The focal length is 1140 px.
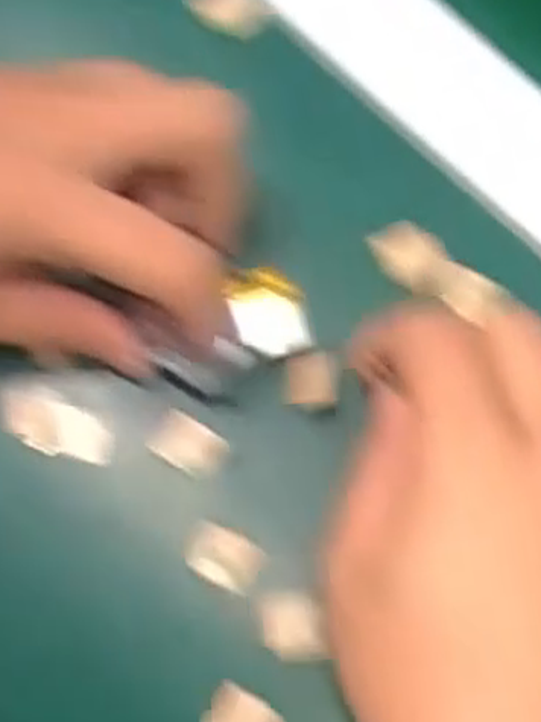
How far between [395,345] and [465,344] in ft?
0.07

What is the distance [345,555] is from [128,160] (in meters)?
0.13

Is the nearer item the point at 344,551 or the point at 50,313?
the point at 344,551

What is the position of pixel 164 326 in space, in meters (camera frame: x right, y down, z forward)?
(-0.030, -0.010, 0.325)

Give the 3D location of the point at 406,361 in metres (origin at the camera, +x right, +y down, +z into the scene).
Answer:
(0.037, 0.000, 0.309)

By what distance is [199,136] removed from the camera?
0.32 metres

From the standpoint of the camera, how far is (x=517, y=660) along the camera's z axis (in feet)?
0.81

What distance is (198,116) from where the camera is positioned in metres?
0.32

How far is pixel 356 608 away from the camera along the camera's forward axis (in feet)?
0.89

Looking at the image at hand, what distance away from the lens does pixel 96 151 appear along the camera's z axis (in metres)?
0.33

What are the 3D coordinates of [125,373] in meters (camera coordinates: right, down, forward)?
(-0.046, 0.004, 0.361)

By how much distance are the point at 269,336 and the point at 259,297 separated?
0.01m

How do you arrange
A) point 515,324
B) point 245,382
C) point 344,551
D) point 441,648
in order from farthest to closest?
point 245,382, point 515,324, point 344,551, point 441,648

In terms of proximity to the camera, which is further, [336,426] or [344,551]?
[336,426]

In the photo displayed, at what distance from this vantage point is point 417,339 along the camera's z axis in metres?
0.31

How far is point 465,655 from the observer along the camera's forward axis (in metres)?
0.25

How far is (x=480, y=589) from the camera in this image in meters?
0.25

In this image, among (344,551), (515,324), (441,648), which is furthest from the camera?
(515,324)

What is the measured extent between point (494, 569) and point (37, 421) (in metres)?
0.16

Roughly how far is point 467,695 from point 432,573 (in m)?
0.03

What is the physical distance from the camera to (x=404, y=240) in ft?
1.20

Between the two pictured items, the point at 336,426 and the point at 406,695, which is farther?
the point at 336,426
